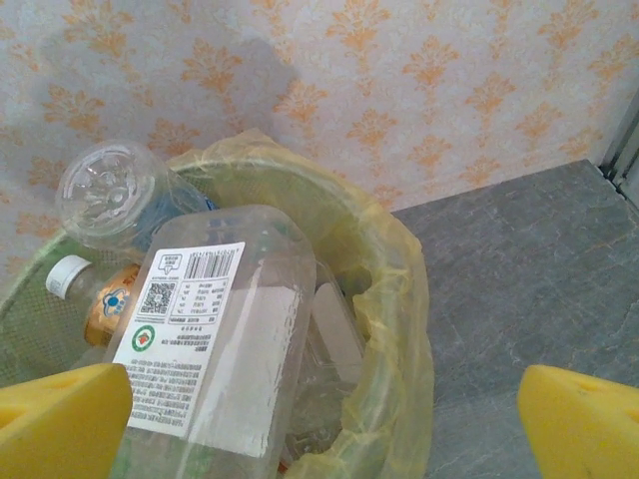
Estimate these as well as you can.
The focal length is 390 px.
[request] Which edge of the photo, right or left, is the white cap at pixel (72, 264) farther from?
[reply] right
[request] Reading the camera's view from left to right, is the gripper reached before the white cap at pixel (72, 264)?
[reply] no
